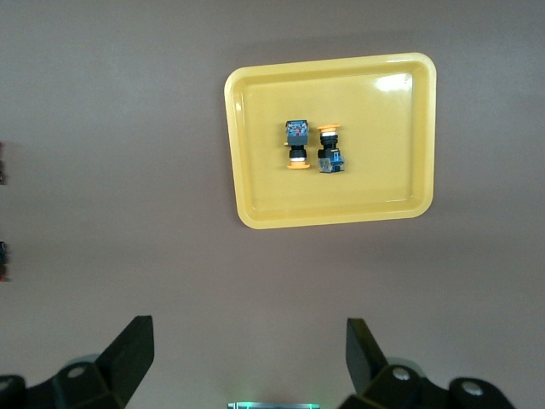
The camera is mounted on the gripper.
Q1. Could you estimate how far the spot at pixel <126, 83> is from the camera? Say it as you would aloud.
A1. Fifty-four centimetres

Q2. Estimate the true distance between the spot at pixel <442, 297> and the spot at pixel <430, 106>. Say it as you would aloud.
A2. Thirty-six centimetres

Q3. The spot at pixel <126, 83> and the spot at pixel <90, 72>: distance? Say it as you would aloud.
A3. Six centimetres

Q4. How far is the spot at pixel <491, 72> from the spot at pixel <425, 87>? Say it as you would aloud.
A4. Twelve centimetres

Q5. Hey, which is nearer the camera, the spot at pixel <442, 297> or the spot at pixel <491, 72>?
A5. The spot at pixel <491, 72>

